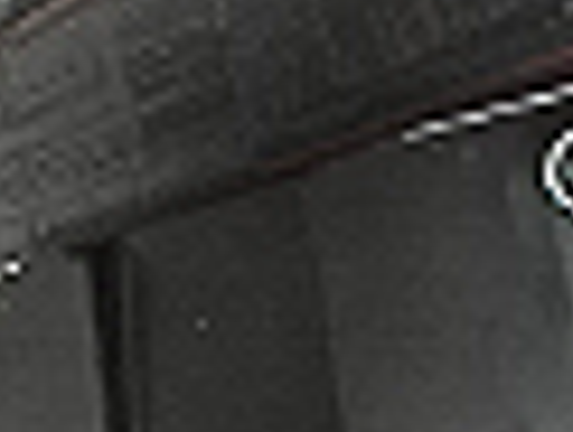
**Depth of the spot at pixel x=493, y=192 from the viewer?**
about 0.52 m

**Figure out whether the spot at pixel x=4, y=136 or the spot at pixel x=230, y=305 is nearer the camera.**
the spot at pixel x=230, y=305

**Estimate how far from the lens the spot at pixel x=51, y=333 is.**
about 0.64 m

**If you stretched a string from the spot at pixel x=108, y=4 straight to the spot at pixel x=51, y=333, how long would it be?**
about 0.48 m

**need distance the spot at pixel x=4, y=136 to the spot at pixel x=493, y=192**
about 0.71 m

